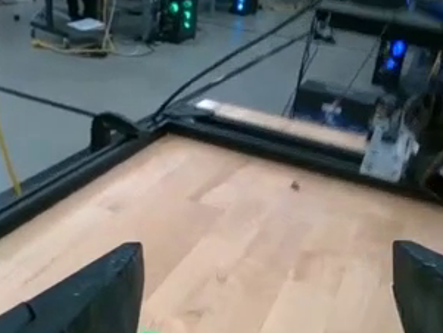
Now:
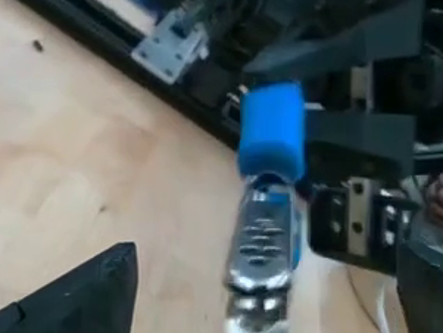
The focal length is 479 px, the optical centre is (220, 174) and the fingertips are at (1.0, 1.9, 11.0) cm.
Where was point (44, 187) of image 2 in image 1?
[337, 274]
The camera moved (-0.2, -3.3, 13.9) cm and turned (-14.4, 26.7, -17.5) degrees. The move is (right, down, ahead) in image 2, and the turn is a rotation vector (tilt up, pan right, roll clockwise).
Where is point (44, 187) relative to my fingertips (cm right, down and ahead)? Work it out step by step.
In image 1: (337, 274)
Lens distortion: small
Without the rotation = (337, 274) rotated by (14.4, -26.7, 17.5) degrees = (95, 148)
Shift in x = 95 - 44 = 51 px
Pixels from centre = 95 - 220 = -125 px
Depth = (focal length · move right - pixels from centre · move ahead) / shift = (479 · (-0.2) - (-125) · 13.9) / 51 = (-95.8 - (-1737.5)) / 51 = 1641.7 / 51 = 32.2 cm
Right of the camera = (x - centre x) · depth / focal length = (44 - 220) · 32.2 / 479 = -11.8 cm
Down from the camera = (y - centre y) · depth / focal length = (187 - 174) · 32.2 / 479 = 0.9 cm
Offset = (right, down, depth) - fingertips = (-11.8, 0.9, 32.2) - (1.0, 1.9, 11.0) = (-12.8, -1.0, 21.2) cm
Between the fingers? no
